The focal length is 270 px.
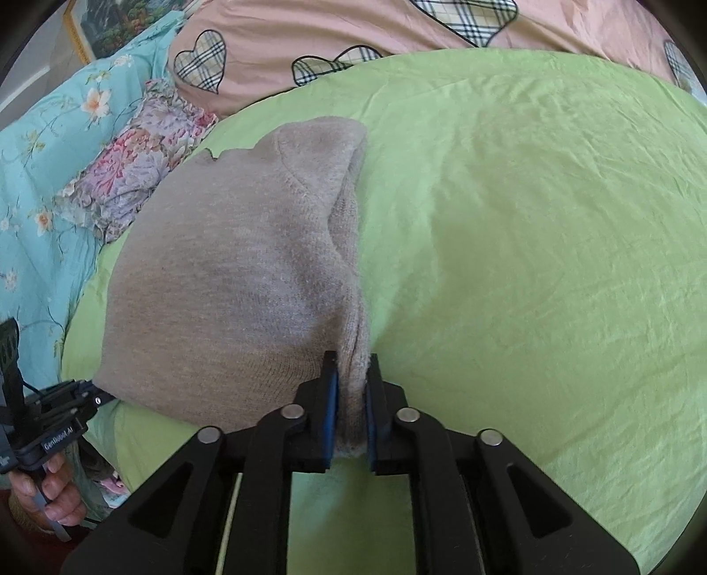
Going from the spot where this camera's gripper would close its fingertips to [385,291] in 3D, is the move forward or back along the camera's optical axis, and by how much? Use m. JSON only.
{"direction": "forward", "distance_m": 0.024}

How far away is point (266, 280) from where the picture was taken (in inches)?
4.71

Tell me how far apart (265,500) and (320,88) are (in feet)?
1.857

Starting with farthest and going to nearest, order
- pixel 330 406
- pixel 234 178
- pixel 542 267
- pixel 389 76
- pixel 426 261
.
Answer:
pixel 389 76
pixel 234 178
pixel 426 261
pixel 542 267
pixel 330 406

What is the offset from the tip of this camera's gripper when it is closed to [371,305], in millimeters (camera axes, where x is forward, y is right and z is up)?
(21, 11, 29)

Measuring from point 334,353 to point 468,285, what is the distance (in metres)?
0.074

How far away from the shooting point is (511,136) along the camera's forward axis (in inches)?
7.63

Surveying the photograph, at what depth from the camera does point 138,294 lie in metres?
0.145

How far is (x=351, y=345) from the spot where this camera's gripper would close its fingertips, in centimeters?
2.8

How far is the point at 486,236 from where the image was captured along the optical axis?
0.461ft

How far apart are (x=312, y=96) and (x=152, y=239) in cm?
40.5

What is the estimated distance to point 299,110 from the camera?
38.0cm

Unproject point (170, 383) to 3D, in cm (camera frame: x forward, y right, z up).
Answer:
(11.5, -9.5, -4.9)

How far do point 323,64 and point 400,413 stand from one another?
1.992ft

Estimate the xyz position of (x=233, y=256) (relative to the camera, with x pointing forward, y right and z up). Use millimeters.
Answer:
(128, -59, 18)

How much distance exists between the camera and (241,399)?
4.13 inches

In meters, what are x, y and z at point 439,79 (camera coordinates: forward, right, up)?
(0.299, 0.132, 0.316)

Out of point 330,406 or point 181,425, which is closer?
point 330,406

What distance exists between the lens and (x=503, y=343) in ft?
0.325

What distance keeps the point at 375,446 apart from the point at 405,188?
0.617 ft

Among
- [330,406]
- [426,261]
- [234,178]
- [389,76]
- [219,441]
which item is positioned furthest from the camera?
[389,76]

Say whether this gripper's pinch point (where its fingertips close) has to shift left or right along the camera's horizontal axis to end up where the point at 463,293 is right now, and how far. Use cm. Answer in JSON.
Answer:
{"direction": "right", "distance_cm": 5.5}

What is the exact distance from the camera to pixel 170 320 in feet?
0.426

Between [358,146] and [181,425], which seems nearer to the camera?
[181,425]

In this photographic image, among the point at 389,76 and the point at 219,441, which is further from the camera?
the point at 389,76

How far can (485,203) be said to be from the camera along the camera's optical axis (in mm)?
159

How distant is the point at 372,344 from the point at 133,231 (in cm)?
23.3
